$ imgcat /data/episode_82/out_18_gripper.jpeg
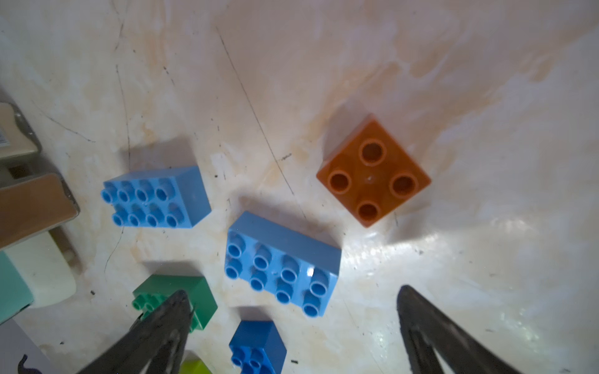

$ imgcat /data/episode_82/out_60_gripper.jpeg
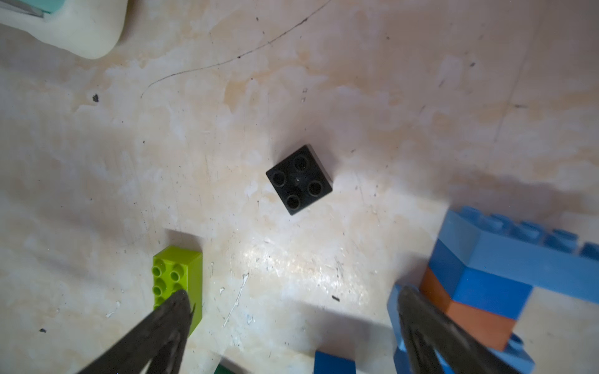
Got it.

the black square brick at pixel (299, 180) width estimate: 3.3 cm
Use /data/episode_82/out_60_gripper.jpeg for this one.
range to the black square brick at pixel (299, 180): 13.1 cm
